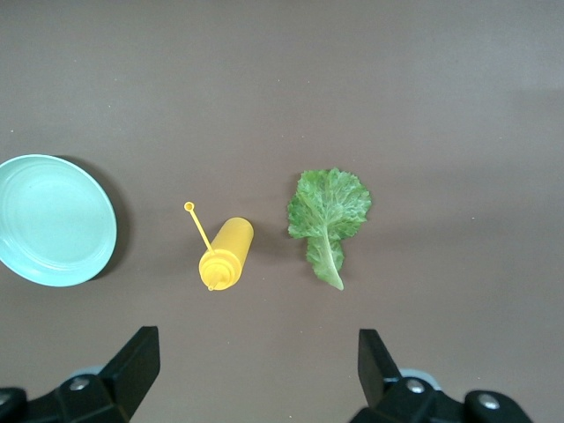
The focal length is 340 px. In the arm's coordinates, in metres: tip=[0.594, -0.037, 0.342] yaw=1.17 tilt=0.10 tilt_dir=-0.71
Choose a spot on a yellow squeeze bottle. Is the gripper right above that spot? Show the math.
Yellow squeeze bottle: at (226, 255)
Spot straight below the gripper: (281, 203)
Error right in the image ≈ -0.058 m
Error up in the image ≈ -0.030 m
Image right, in the arm's axes = (cos(yaw), sin(yaw)) = (cos(1.17), sin(1.17)) = (0.390, 0.921)
Image up, in the arm's axes = (-sin(yaw), cos(yaw)) = (-0.921, 0.390)
Move = error right * image right + error up * image up = -0.058 * (0.390, 0.921) + (-0.030) * (-0.921, 0.390) = (0.005, -0.065) m
Goal = tip + move = (0.594, -0.037) + (0.005, -0.065) = (0.599, -0.102) m
Length of the move = sqrt(0.005^2 + (-0.065)^2) = 0.065 m
Lined up (within 0.02 m)? 0.065 >= 0.02, so no
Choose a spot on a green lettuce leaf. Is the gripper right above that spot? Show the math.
Green lettuce leaf: at (329, 216)
Spot straight below the gripper: (281, 203)
Error right in the image ≈ 0.067 m
Error up in the image ≈ -0.015 m
Image right, in the arm's axes = (cos(yaw), sin(yaw)) = (cos(1.17), sin(1.17)) = (0.390, 0.921)
Image up, in the arm's axes = (-sin(yaw), cos(yaw)) = (-0.921, 0.390)
Move = error right * image right + error up * image up = 0.067 * (0.390, 0.921) + (-0.015) * (-0.921, 0.390) = (0.040, 0.056) m
Goal = tip + move = (0.594, -0.037) + (0.040, 0.056) = (0.634, 0.019) m
Length of the move = sqrt(0.040^2 + 0.056^2) = 0.069 m
Lined up (within 0.02 m)? 0.069 >= 0.02, so no
